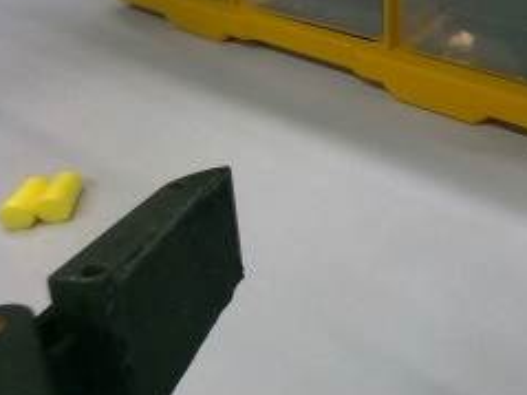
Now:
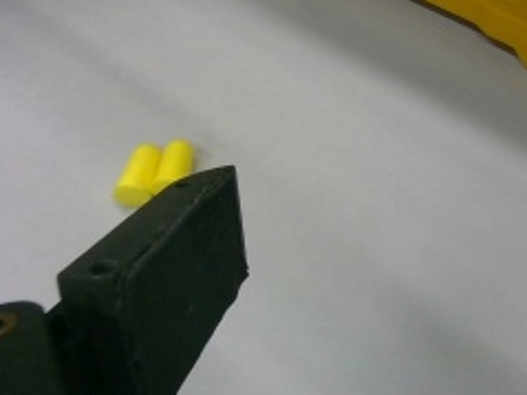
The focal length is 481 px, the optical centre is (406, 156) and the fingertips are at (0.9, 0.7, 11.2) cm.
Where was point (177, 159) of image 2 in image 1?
[62, 184]
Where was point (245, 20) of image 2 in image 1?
[152, 84]
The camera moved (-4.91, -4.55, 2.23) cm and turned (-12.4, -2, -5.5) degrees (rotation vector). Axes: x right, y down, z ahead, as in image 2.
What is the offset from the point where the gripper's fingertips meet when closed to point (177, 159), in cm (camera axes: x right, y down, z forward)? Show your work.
In image 1: (62, 184)
Lens distortion: small
Corrected for the turn = (62, 184) rotated by (12.4, 2, 5.5) degrees = (85, 48)
Shift in y = 48 − 159 = -111 px
Pixels from centre = 48 − 156 = -108 px
Depth = (focal length × move down − pixels from centre × move ahead) / shift = (481 × (-4.55) − (-108) × 2.23) / (-111) = (-2188.55 − (-240.84)) / (-111) = -1947.71 / (-111) = 17.5 cm
Right of the camera = (x − centre x) × depth / focal length = (177 − 406) × 17.5 / 481 = -8.3 cm
Down from the camera = (y − centre y) × depth / focal length = (159 − 156) × 17.5 / 481 = 0.1 cm
Offset = (right, down, depth) − fingertips = (-8.3, 0.1, 17.5) − (0.9, 0.7, 11.2) = (-9.2, -0.6, 6.3) cm
Between the fingers? no
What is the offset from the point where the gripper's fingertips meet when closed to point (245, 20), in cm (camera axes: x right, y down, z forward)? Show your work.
In image 1: (152, 84)
Lens distortion: small
Corrected for the turn = (152, 84) rotated by (12.4, 2, 5.5) degrees = (171, -50)
Shift in x = 171 − 245 = -74 px
Pixels from centre = 171 − 406 = -235 px
Depth = (focal length × move right − pixels from centre × move ahead) / shift = (481 × (-4.91) − (-235) × 2.23) / (-74) = (-2361.71 − (-524.05)) / (-74) = -1837.66 / (-74) = 24.8 cm
Right of the camera = (x − centre x) × depth / focal length = (245 − 406) × 24.8 / 481 = -8.3 cm
Down from the camera = (y − centre y) × depth / focal length = (20 − 156) × 24.8 / 481 = -7.0 cm
Offset = (right, down, depth) − fingertips = (-8.3, -7.0, 24.8) − (0.9, 0.7, 11.2) = (-9.2, -7.7, 13.6) cm
Between the fingers? no
